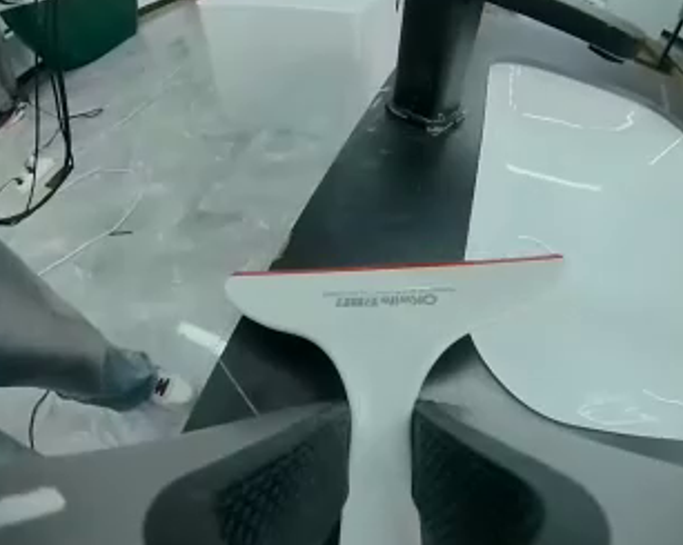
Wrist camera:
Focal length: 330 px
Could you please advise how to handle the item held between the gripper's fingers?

Hold the handle firmly, avoid bending the edge.

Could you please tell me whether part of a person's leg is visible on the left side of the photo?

Yes, part of a person's leg is visible on the left.

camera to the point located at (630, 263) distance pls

Roughly 0.202 m.

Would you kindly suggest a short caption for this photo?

Gripper holding a white squeegee with a red edge

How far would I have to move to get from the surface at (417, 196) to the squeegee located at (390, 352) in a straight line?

I get 0.118 m.

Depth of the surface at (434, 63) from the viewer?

Approximately 0.203 m.

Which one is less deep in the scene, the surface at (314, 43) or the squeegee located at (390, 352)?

That's the squeegee located at (390, 352).

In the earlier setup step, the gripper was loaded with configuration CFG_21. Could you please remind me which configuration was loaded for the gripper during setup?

Configuration CFG_21

